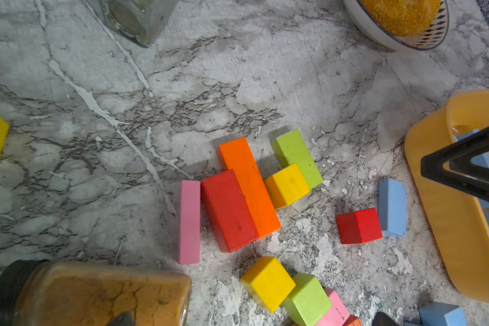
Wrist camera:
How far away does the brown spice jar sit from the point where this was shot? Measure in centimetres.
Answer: About 14 centimetres
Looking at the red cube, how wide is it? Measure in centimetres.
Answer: About 4 centimetres
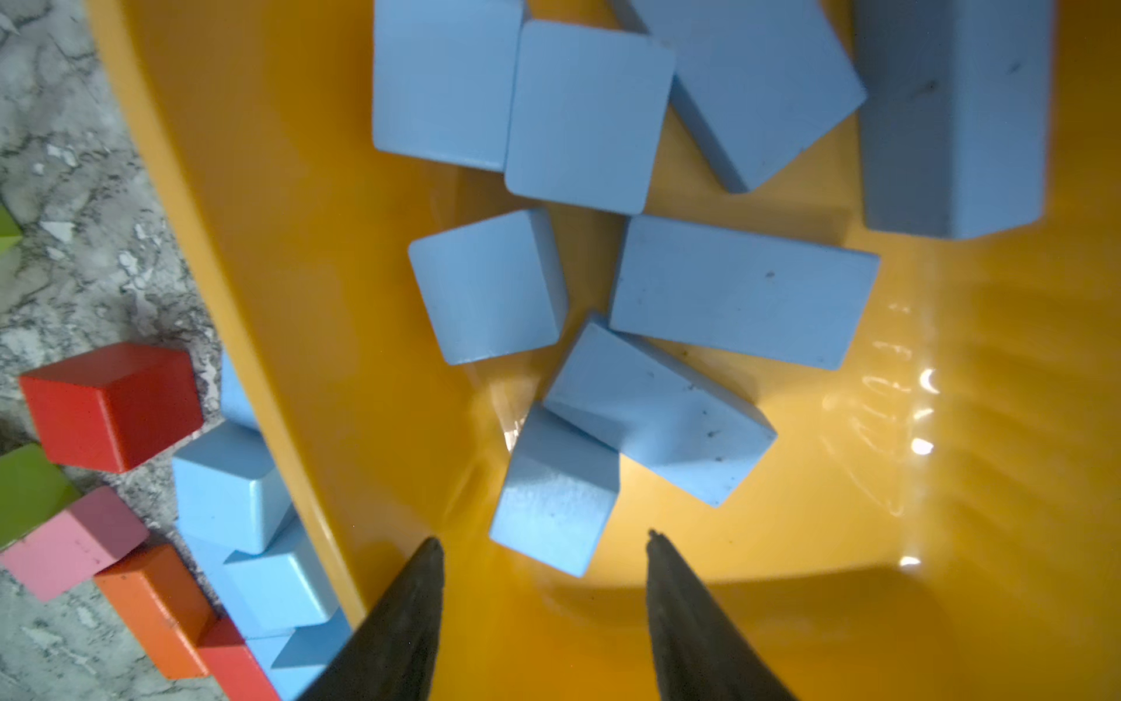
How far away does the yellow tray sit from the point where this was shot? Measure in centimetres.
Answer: About 6 centimetres
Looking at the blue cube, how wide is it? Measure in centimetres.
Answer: About 3 centimetres
